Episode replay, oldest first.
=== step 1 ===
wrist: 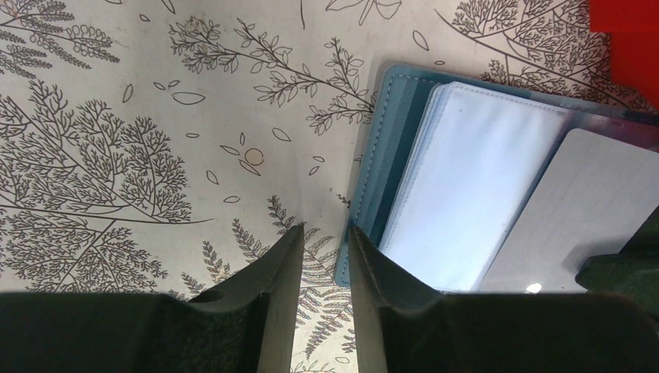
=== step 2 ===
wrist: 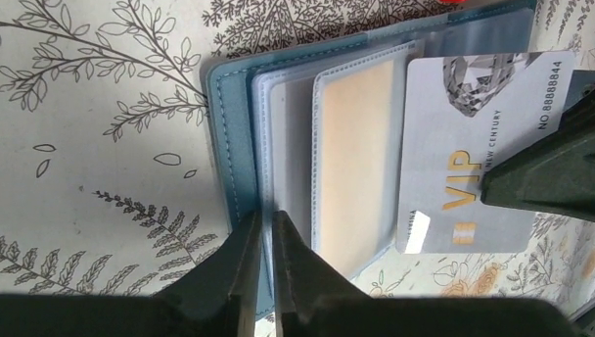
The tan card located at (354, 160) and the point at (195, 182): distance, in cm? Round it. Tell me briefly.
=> Straight line: 6 cm.
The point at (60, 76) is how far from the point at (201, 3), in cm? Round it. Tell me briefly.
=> Estimated: 4 cm.
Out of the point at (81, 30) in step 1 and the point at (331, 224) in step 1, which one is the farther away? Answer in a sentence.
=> The point at (331, 224) in step 1 is the farther one.
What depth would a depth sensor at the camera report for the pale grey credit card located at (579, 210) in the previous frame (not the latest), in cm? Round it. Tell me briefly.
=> 13 cm, roughly.
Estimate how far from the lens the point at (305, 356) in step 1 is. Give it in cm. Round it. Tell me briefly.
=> Roughly 19 cm.
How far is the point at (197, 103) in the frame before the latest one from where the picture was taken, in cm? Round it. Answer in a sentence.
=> The point at (197, 103) in the frame before the latest one sits about 12 cm away.
